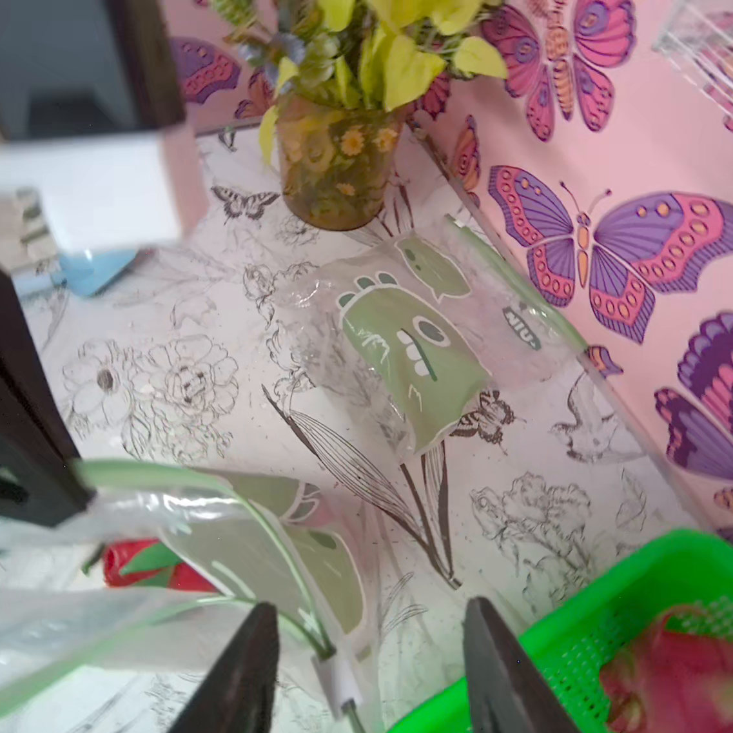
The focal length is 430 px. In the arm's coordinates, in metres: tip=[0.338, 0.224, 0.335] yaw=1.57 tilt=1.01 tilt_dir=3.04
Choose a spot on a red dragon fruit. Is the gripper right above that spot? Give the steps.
Red dragon fruit: pixel (706, 715)
Spot straight below the gripper: (311, 651)
Gap right in the image ≈ 0.276 m
Gap up in the image ≈ -0.034 m
Image right, in the arm's axes = (cos(yaw), sin(yaw)) = (cos(1.57), sin(1.57)) = (0.001, 1.000)
Image up, in the arm's axes = (-sin(yaw), cos(yaw)) = (-1.000, 0.001)
Move = gap right · image right + gap up · image up = 0.276 · (0.001, 1.000) + (-0.034) · (-1.000, 0.001) = (0.034, 0.276) m
Target = tip + move = (0.338, 0.224) + (0.034, 0.276) = (0.372, 0.500) m
Distance to move = √(0.034² + 0.276²) = 0.278 m
Lined up (within 0.02 m)? 0.278 ≥ 0.02, so no
